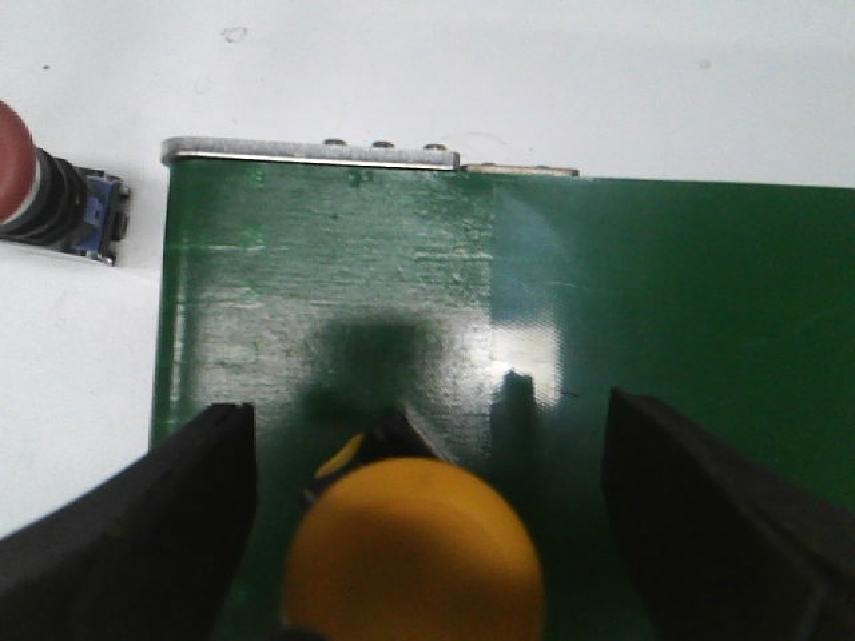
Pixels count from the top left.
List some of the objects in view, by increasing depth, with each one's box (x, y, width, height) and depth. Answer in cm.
red push button: [0, 101, 36, 123], 17.0 cm
green tray: [152, 142, 703, 499], 17.6 cm

